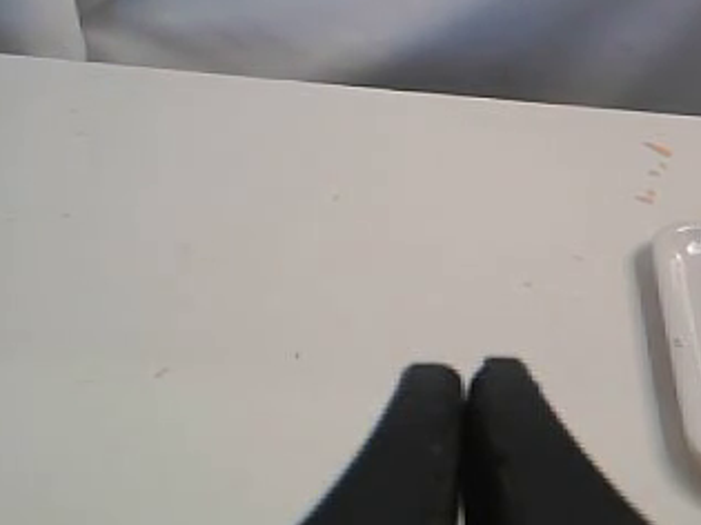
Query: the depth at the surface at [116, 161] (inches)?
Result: 24.8 inches
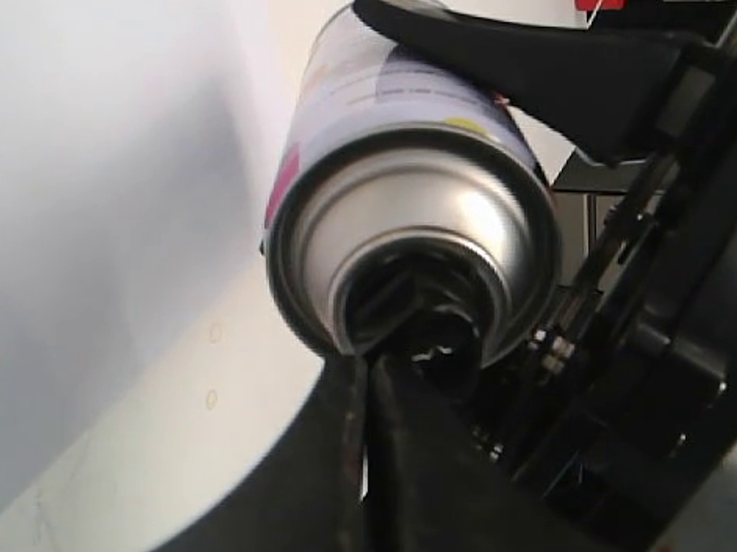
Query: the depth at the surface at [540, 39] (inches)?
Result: 6.2 inches
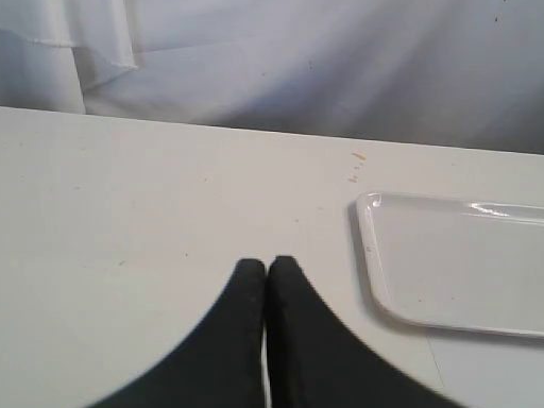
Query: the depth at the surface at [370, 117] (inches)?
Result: 36.3 inches
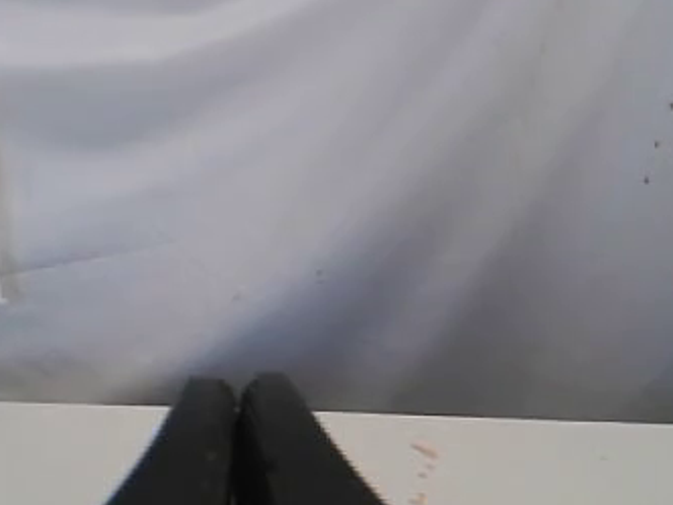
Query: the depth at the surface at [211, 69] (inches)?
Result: 34.0 inches
